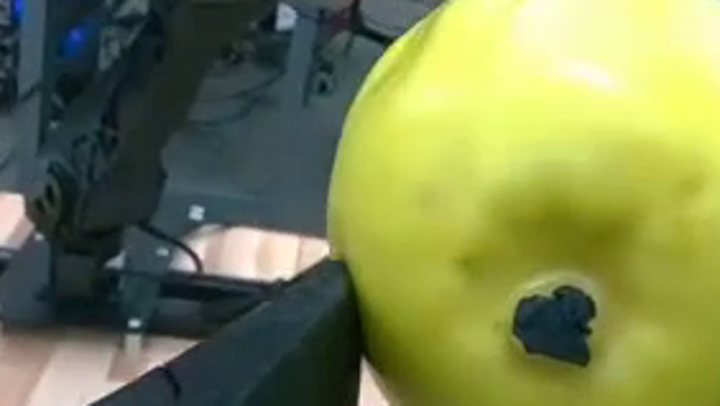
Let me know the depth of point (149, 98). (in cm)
It's 58.6 centimetres away.
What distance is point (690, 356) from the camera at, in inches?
Looks like 3.4 inches.
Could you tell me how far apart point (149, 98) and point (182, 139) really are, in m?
About 2.121 metres apart.
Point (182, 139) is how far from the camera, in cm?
266.7 centimetres, roughly.
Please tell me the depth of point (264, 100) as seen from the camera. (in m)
Depth: 3.000 metres.
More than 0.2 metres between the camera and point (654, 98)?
nope
